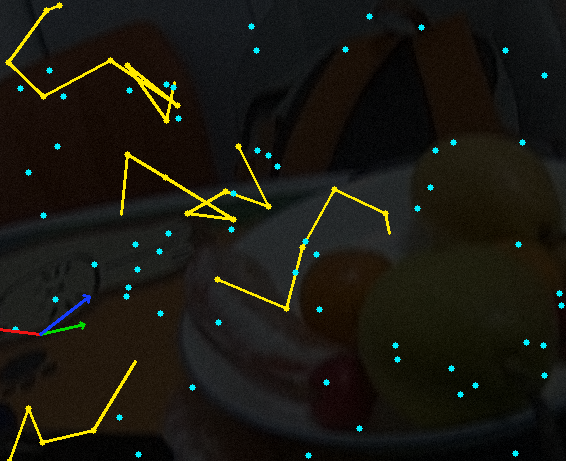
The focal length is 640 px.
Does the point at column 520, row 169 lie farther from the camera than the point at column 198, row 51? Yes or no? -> No.
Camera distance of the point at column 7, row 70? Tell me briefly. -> 122 cm.
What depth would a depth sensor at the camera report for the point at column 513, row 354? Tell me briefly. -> About 15 cm from the camera.
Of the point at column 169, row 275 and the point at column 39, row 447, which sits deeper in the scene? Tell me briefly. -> Farther: the point at column 169, row 275
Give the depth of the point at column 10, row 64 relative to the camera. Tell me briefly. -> Close to 123 cm.
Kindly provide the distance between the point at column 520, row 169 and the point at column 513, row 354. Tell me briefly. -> 13 cm or so.
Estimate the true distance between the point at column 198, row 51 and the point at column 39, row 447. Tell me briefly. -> About 110 cm, straight-line.
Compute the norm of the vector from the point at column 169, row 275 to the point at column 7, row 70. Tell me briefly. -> Roughly 102 cm.
